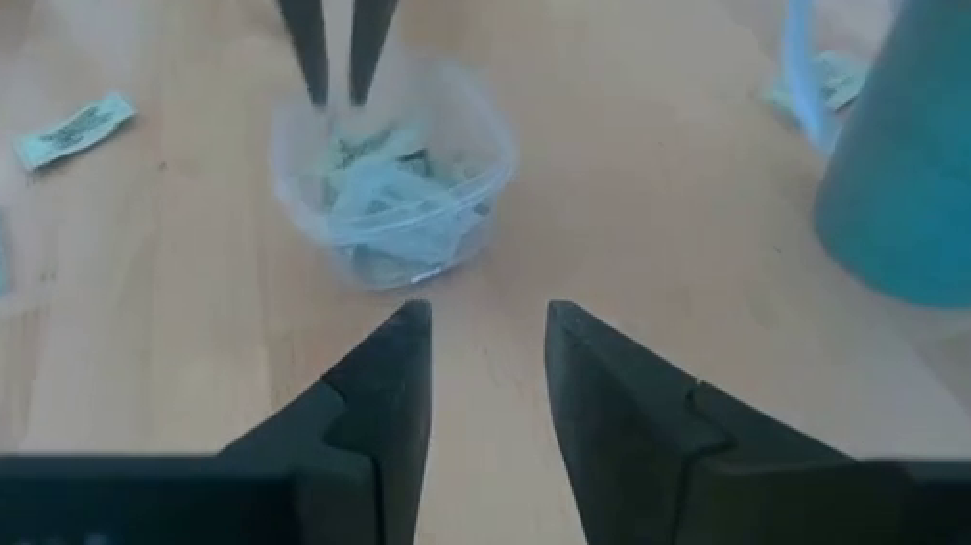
How much space is there between your fingertips and the teal mug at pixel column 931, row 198?
(a) 89 millimeters
(b) 182 millimeters
b

